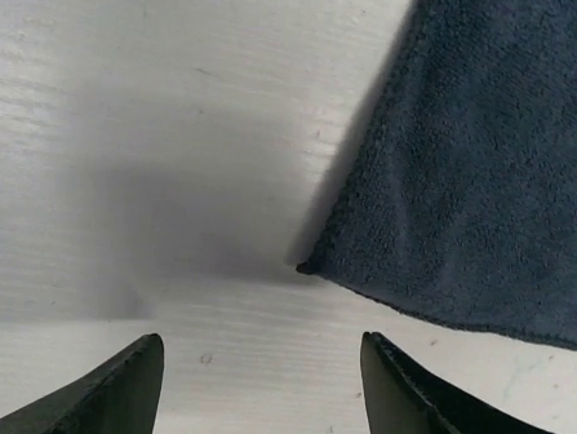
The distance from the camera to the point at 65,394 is 10 centimeters.
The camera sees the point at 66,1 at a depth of 11 centimeters.
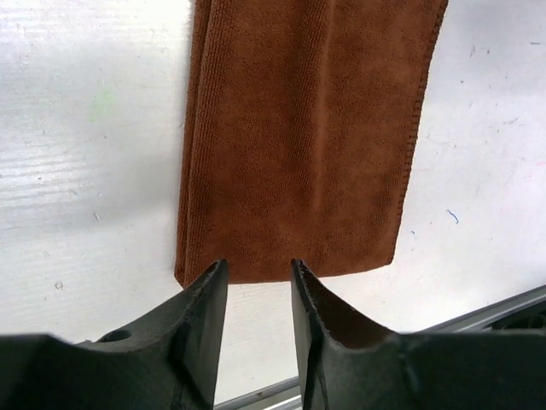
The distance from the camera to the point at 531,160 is 31 centimeters.
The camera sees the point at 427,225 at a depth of 29 centimeters.
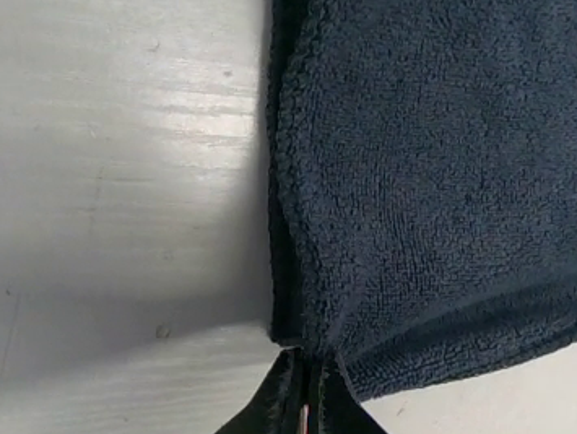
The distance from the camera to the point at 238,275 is 16 centimeters.
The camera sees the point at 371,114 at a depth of 15 centimeters.
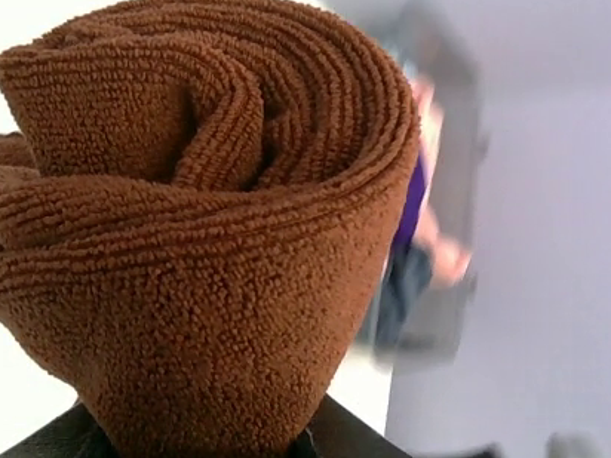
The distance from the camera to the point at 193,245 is 7 centimeters.
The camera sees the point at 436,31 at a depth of 75 centimeters.
